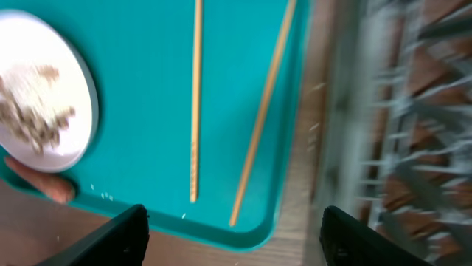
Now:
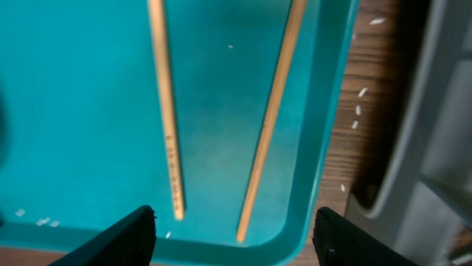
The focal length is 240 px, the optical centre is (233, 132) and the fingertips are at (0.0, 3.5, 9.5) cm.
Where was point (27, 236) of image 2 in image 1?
[92, 203]
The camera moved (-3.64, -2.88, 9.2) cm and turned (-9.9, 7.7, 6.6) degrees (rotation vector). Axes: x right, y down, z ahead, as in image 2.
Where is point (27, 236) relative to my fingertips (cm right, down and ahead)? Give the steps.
Same point in image 1: (92, 203)
Lens distortion: small
Without the rotation = (92, 203) rotated by (9.9, -7.7, -6.6) degrees = (60, 182)
Parallax in y = 182 − 236 = -54 px
Pixels from centre = 182 − 132 = 50 px
Depth = (focal length × move down − pixels from centre × move ahead) / parallax = (240 × (-2.88) − 50 × 9.2) / (-54) = (-691.2 − 460) / (-54) = -1151.2 / (-54) = 21.3 cm
Right of the camera ≈ -18.5 cm
Down from the camera ≈ 9.3 cm
From the fingertips = (right, down, depth) − fingertips = (-18.5, 9.3, 21.3) − (0.0, 3.5, 9.5) = (-18.5, 5.8, 11.8) cm
Between the fingers? no
